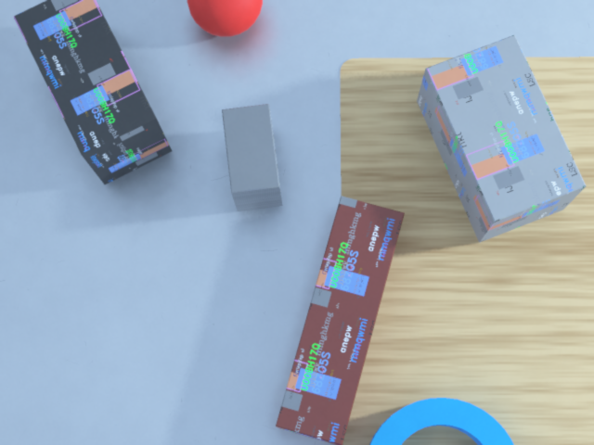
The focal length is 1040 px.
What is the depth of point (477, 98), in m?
0.772
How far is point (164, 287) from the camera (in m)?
0.821
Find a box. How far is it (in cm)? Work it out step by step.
Position in the image: (93, 86)
Edge pixels: (56, 102), (129, 65)
Apparent size = sqrt((129 - 56)^2 + (102 - 65)^2) = 82 px
Actual size ≈ 6.1 cm
Distance = focal length * actual size / apparent size = 1040 * 6.1 / 82 = 77.4 cm
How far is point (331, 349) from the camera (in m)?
0.768
